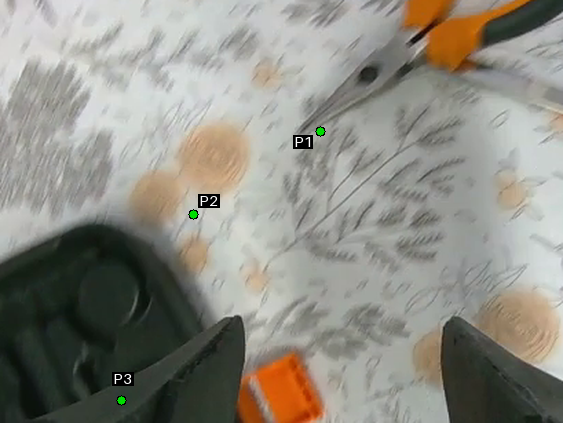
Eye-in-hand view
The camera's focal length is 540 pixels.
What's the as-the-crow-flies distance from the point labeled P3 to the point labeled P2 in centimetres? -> 21.6
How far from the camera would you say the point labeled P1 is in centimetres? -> 28.7
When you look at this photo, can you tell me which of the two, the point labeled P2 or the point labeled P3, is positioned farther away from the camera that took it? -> point labeled P2
